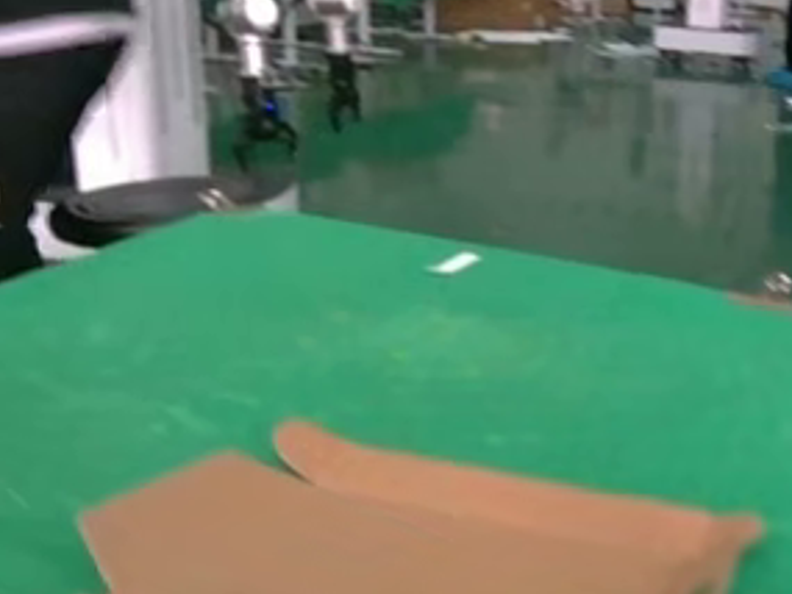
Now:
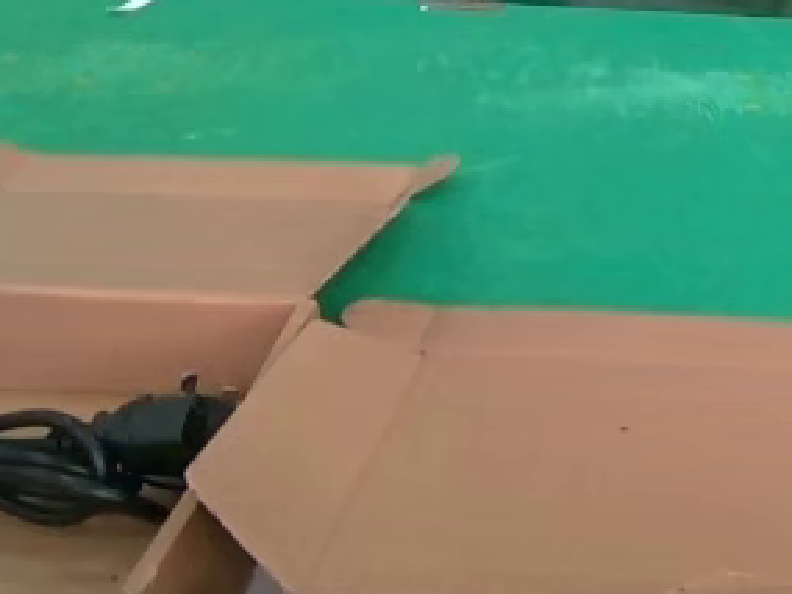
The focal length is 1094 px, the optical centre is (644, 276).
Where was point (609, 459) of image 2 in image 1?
out of view
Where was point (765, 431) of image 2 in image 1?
out of view
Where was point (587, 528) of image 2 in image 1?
out of view
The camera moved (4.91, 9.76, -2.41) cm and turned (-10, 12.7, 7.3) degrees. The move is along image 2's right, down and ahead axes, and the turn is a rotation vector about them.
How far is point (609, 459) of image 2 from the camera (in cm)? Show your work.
Same point in image 1: out of view, so can't triangulate
Estimated depth ≈ 39.2 cm
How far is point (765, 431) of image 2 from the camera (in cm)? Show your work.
Same point in image 1: out of view, so can't triangulate
Estimated depth ≈ 41.5 cm
